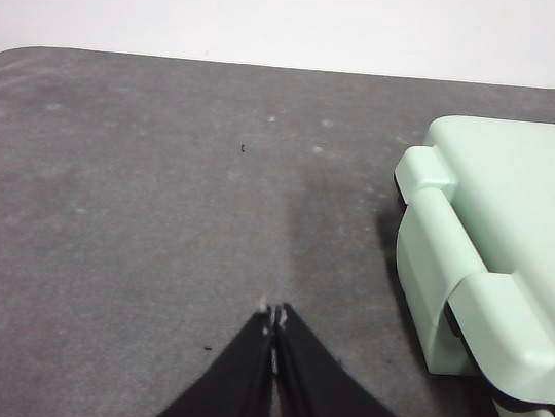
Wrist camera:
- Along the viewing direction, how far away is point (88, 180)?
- 0.383 meters
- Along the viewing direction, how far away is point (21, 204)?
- 0.348 meters
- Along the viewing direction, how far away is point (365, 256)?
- 0.331 meters
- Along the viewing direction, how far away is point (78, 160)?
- 0.409 meters
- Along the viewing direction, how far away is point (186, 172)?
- 0.408 meters
